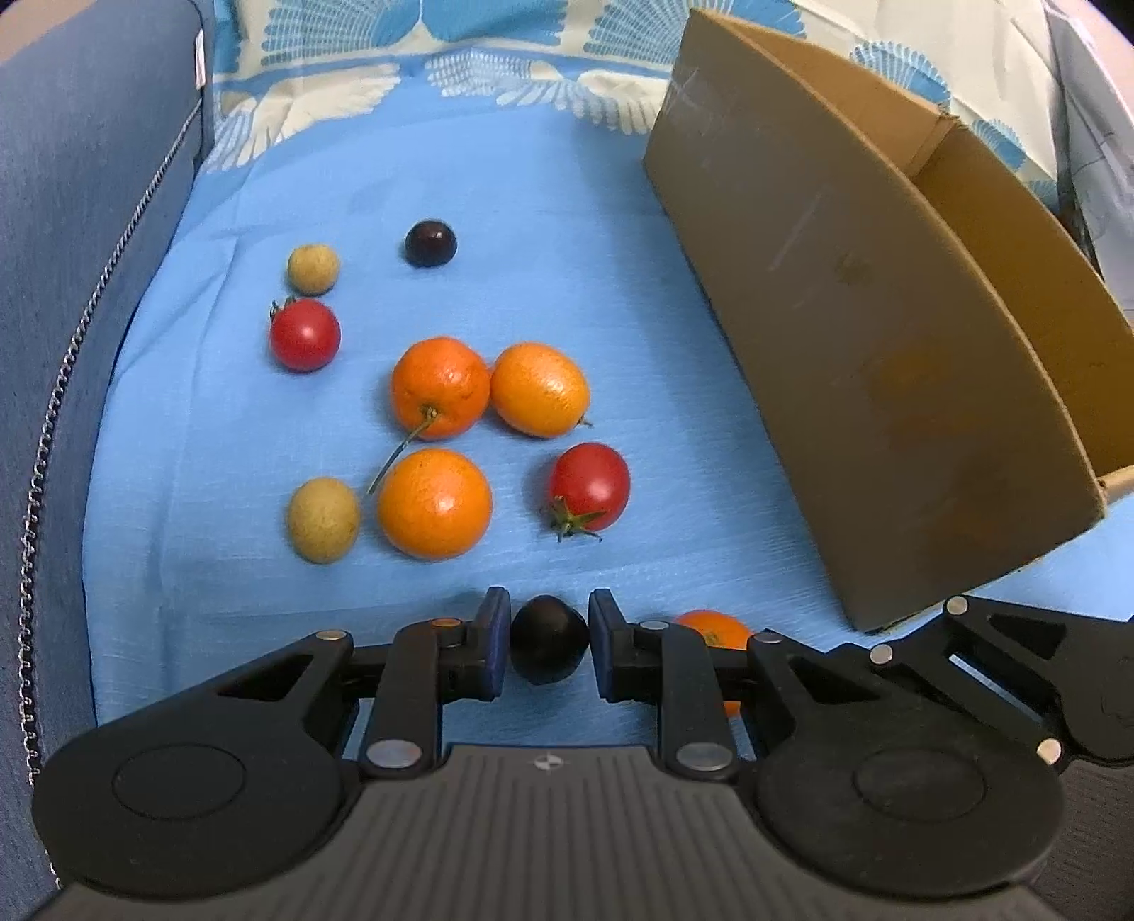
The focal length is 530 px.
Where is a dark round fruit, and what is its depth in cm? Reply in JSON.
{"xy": [549, 631], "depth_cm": 14.1}
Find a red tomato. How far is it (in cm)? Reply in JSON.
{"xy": [588, 487], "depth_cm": 18.6}
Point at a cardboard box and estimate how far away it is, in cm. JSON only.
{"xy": [930, 350], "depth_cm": 14.2}
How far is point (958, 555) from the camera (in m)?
0.139
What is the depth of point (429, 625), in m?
0.100
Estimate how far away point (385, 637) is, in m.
0.169
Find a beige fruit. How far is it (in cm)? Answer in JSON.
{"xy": [324, 516], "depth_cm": 16.7}
